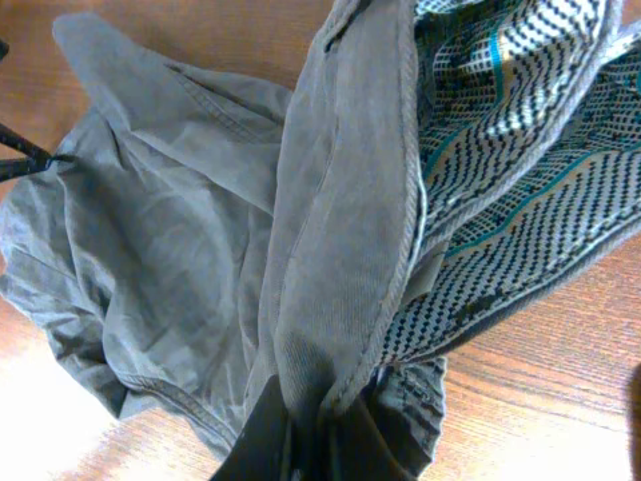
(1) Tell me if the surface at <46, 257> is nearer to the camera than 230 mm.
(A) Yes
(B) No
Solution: (B)
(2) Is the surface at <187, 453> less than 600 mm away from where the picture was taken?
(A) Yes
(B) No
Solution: (A)
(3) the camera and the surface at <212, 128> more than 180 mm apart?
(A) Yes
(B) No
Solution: (A)
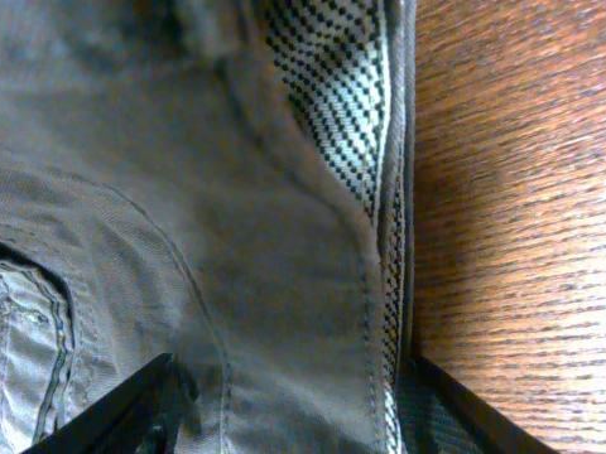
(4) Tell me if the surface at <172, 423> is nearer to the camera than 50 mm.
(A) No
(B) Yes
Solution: (A)
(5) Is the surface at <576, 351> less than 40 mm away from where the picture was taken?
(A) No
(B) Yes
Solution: (A)
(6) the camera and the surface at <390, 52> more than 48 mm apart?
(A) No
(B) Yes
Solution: (B)
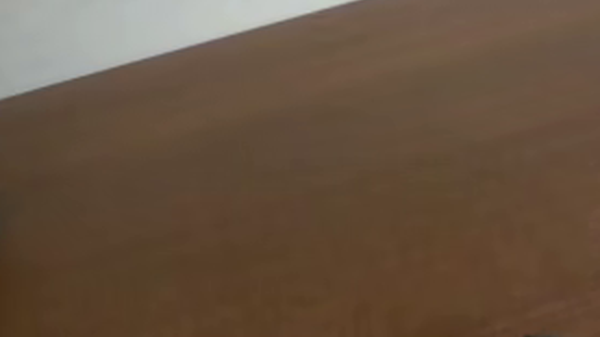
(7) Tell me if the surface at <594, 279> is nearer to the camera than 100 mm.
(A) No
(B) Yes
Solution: (A)
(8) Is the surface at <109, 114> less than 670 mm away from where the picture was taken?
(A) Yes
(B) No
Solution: (A)
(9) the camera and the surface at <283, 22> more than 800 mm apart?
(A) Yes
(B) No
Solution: (B)
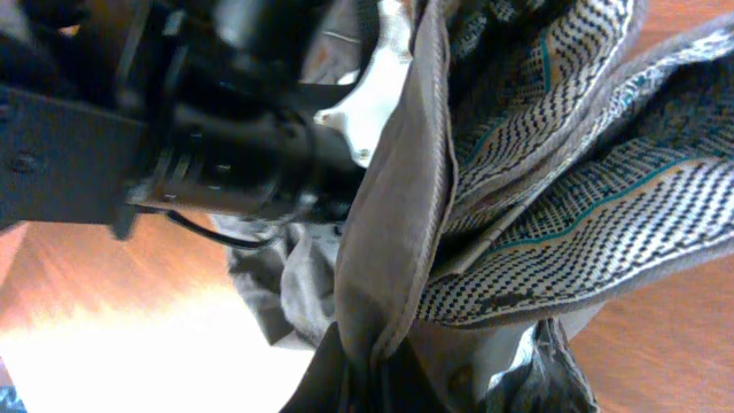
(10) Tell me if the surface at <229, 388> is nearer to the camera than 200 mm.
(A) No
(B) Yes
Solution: (A)
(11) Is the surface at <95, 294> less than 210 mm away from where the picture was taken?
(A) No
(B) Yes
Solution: (A)
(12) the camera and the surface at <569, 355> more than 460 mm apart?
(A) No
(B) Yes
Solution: (A)
